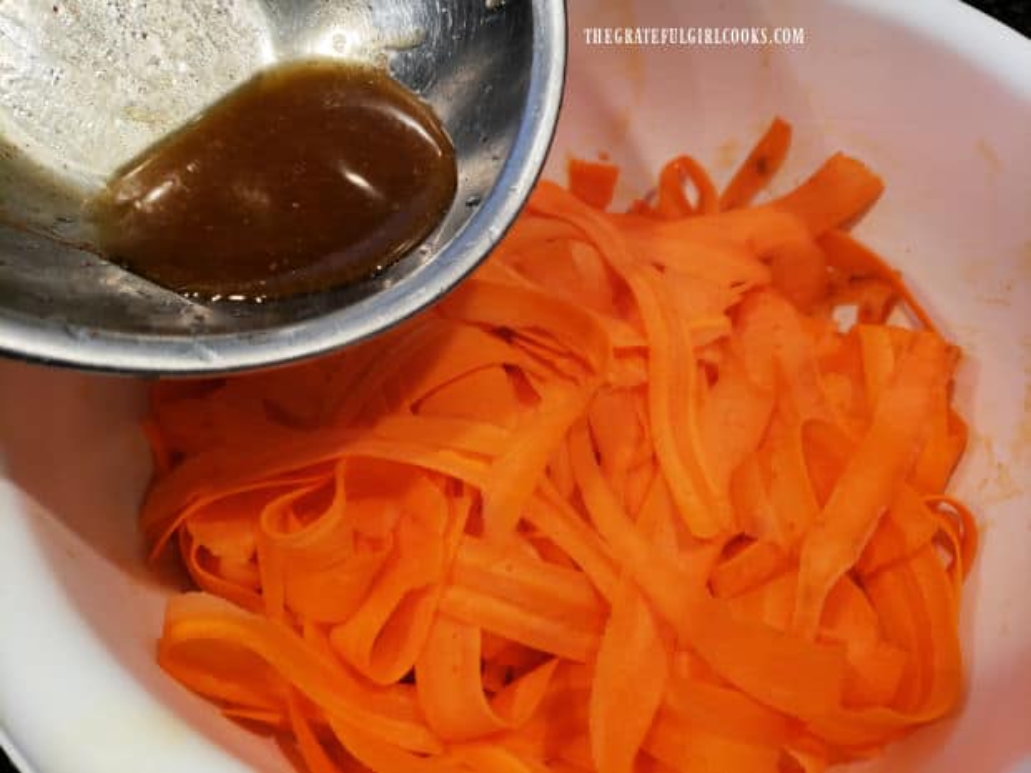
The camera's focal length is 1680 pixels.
deeper of the orange carrot shaving at (759, 167) and the brown salad dressing:
the orange carrot shaving
camera-to-pixel (403, 163) distance:
32.3 centimetres
direct distance the orange carrot shaving at (759, 167)–the brown salad dressing at (285, 188):
13.0 centimetres
pixel (735, 44) observed depth:
38.8 centimetres
pixel (996, 39) camera depth:
35.8 centimetres
distance between pixel (730, 580) and pixel (996, 39):
12.9 centimetres
pixel (730, 580) range from camera:
33.8 centimetres
